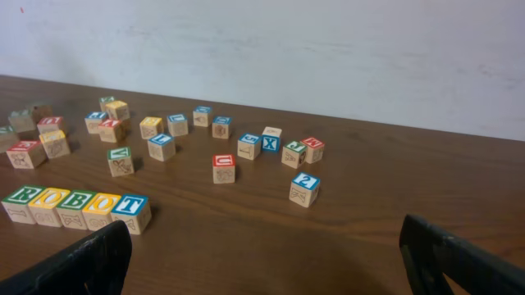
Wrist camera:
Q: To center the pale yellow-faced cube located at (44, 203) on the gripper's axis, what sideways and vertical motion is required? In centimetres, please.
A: 23.6 cm left, then 10.6 cm down
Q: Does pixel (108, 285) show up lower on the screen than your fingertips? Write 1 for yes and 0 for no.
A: 1
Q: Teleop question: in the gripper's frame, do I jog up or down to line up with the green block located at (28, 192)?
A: down
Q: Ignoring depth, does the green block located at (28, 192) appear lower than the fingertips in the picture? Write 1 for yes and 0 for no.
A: 0
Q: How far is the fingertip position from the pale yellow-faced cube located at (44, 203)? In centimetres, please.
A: 30.6 cm
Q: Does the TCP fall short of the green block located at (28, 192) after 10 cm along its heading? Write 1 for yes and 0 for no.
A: 1
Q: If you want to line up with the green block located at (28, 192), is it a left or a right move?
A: left
